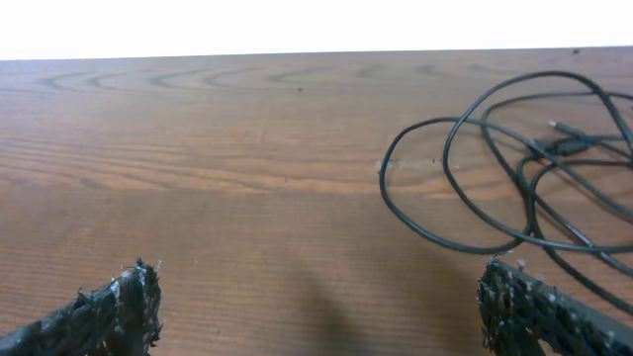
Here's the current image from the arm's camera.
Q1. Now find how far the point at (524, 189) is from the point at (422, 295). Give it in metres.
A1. 0.144 m

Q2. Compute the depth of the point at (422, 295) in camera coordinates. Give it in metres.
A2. 0.217 m

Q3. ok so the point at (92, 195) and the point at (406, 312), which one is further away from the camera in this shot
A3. the point at (92, 195)

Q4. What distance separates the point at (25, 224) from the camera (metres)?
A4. 0.290 m

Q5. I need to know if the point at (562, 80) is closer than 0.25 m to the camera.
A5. no

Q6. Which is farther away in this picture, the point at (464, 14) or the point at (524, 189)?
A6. the point at (464, 14)

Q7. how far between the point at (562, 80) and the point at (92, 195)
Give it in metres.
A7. 0.587 m

